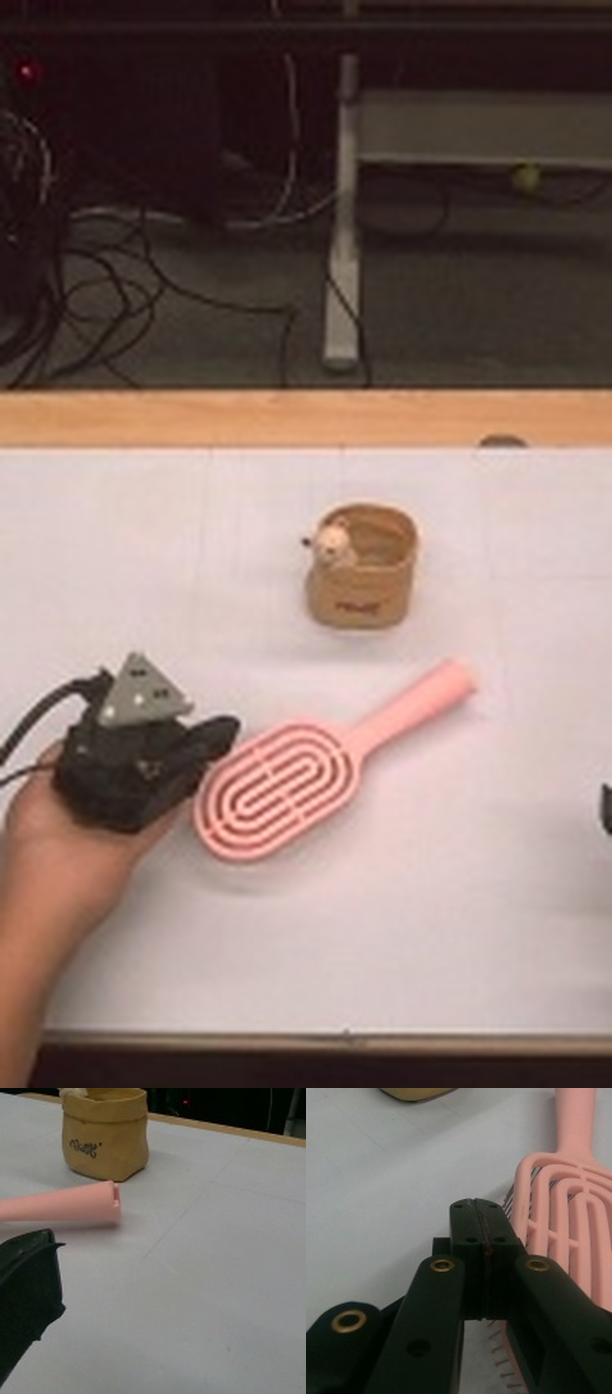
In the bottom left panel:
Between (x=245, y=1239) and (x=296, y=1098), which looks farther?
(x=296, y=1098)

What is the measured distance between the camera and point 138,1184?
0.31 m

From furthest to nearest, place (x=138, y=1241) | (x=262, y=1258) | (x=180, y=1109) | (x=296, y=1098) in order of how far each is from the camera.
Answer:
(x=180, y=1109) > (x=296, y=1098) > (x=138, y=1241) > (x=262, y=1258)

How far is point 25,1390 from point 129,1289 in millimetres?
73

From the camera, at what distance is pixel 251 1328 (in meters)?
0.17

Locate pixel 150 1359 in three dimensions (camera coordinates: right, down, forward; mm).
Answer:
(-1, 58, 161)

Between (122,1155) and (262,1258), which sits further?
(122,1155)

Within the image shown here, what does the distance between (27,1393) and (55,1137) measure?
1.116 ft

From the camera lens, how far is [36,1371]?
0.525 ft

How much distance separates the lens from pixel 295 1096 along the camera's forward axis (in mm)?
1443

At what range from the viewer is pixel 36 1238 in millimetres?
83

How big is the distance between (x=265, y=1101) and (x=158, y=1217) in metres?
1.61

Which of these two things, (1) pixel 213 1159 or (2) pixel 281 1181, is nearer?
(2) pixel 281 1181

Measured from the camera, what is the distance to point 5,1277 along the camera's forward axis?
2.70 inches

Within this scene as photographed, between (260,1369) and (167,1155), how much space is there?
273 mm

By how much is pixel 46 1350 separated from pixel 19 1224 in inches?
4.86

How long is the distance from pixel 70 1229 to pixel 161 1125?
26.7 centimetres

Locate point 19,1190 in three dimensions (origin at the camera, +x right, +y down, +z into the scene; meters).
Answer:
(-0.120, -0.046, 0.306)

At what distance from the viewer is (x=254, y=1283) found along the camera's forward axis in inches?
7.87

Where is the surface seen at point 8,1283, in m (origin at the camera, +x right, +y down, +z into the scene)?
(-0.029, 0.009, 0.069)

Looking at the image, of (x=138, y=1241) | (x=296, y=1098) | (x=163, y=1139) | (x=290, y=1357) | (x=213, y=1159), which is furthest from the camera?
(x=296, y=1098)

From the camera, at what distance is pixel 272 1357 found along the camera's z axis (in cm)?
15.8

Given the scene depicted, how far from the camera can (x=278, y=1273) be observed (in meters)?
0.21
